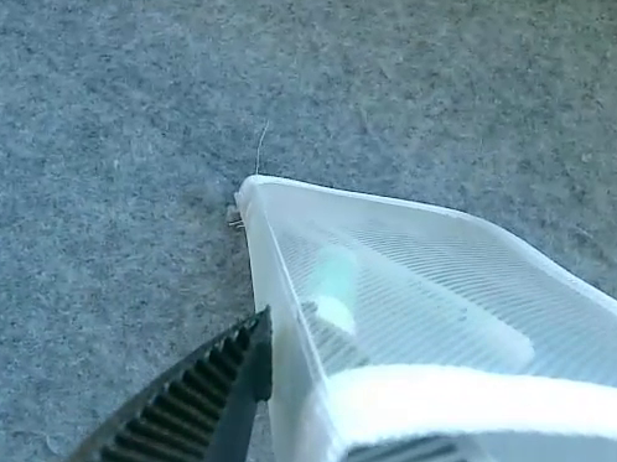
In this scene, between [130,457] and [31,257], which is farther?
[31,257]

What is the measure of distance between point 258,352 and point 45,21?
253mm

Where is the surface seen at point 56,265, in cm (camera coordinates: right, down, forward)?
(-12.0, 1.7, 26.3)

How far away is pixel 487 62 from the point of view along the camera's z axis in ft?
1.048

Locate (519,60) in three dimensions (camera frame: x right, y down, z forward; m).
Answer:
(0.118, -0.095, 0.322)

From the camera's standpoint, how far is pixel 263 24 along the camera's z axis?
0.310 m

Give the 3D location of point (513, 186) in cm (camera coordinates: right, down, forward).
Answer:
(10.8, -2.3, 30.1)

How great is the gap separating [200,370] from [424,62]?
251 millimetres

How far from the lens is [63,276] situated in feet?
0.859

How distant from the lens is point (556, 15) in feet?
1.092

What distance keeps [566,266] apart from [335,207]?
12.6cm

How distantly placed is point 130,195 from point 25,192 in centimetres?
5.0

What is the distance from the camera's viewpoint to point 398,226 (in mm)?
261

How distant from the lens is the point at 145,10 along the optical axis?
11.96 inches

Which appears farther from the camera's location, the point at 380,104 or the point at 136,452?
the point at 380,104

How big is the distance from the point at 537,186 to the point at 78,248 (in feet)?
0.775

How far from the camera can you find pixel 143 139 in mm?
284

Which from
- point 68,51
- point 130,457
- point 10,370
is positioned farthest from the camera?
point 68,51

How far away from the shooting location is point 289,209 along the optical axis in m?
0.250

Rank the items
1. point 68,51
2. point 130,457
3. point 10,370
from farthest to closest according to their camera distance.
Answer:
point 68,51 → point 10,370 → point 130,457

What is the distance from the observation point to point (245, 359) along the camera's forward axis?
121 millimetres

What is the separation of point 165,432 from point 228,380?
0.020 meters
